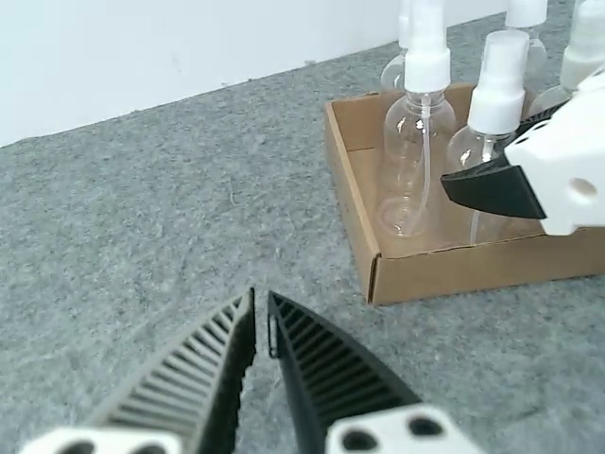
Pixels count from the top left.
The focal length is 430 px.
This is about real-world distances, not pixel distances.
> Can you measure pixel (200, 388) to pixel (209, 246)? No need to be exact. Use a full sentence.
The vector from pixel (200, 388) to pixel (209, 246) has a length of 208 mm.
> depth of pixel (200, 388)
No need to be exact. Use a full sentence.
From the viewpoint of this photo, pixel (200, 388) is 90 mm away.
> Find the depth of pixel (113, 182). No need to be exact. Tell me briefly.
Pixel (113, 182) sits 347 mm from the camera.
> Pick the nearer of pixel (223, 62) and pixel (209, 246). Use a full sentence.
Between pixel (223, 62) and pixel (209, 246), the one that comes first in depth is pixel (209, 246).
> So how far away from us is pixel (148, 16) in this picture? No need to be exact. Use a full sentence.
In this image, the depth of pixel (148, 16) is roughly 385 mm.
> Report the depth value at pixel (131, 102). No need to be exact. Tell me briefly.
The depth of pixel (131, 102) is 428 mm.
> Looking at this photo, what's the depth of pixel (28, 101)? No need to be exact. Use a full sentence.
Seen from the camera, pixel (28, 101) lies at a depth of 401 mm.
